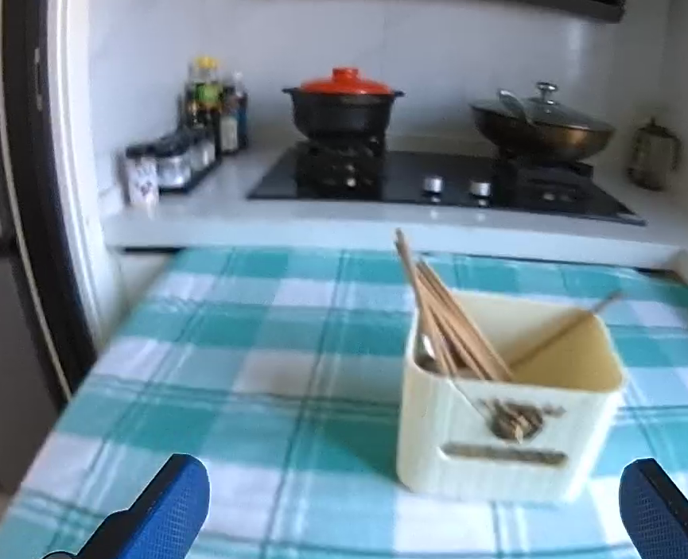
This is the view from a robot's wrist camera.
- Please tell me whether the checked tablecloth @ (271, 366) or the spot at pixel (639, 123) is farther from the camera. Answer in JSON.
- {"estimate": "spot at pixel (639, 123)"}
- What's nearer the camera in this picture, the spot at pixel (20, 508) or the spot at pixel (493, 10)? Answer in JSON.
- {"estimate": "spot at pixel (20, 508)"}
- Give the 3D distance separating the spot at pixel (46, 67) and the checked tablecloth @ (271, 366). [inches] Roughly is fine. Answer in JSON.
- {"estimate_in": 23}
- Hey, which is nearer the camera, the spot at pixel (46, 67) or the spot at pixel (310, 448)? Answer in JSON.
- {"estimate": "spot at pixel (310, 448)"}
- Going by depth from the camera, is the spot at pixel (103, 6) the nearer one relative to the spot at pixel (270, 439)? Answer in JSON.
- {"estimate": false}
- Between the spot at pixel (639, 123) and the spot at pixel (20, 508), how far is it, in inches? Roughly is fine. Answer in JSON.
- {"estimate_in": 60}
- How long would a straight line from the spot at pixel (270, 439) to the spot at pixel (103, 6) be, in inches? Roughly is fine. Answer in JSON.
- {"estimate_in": 29}
